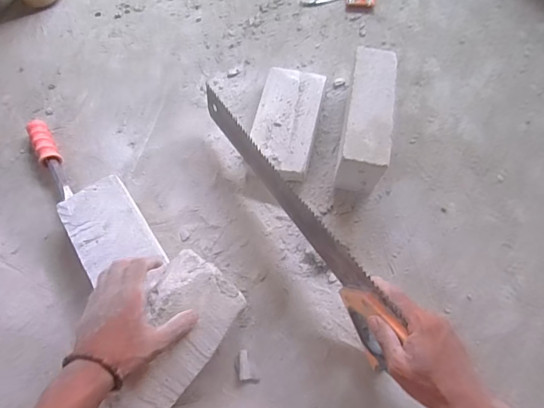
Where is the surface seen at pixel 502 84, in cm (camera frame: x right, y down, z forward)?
(40.1, -20.7, 70.7)

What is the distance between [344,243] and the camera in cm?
60.8

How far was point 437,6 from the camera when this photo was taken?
797 millimetres

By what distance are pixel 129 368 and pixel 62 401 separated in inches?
2.58

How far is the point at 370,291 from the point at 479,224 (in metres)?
0.253

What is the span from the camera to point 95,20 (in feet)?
2.767

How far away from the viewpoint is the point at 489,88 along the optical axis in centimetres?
70.5

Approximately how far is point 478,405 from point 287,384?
23.8cm

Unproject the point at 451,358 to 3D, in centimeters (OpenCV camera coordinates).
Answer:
(17.7, 15.3, 40.3)

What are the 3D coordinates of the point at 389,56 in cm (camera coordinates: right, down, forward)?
(18.0, -22.5, 62.1)

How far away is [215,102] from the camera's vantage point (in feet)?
2.077

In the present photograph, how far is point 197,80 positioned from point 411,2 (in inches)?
17.70

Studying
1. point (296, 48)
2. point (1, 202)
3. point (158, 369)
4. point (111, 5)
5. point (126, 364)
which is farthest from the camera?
point (111, 5)

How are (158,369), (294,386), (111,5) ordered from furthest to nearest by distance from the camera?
(111,5), (294,386), (158,369)

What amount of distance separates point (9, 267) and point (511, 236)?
0.753m

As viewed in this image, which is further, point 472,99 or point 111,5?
point 111,5

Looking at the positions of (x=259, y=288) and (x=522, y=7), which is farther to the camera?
(x=522, y=7)

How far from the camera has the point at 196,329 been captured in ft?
1.556

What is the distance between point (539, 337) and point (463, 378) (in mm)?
219

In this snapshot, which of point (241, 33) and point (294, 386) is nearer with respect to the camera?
point (294, 386)

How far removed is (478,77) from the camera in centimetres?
71.7

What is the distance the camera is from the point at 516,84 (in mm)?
707

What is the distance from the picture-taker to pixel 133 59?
0.786 metres
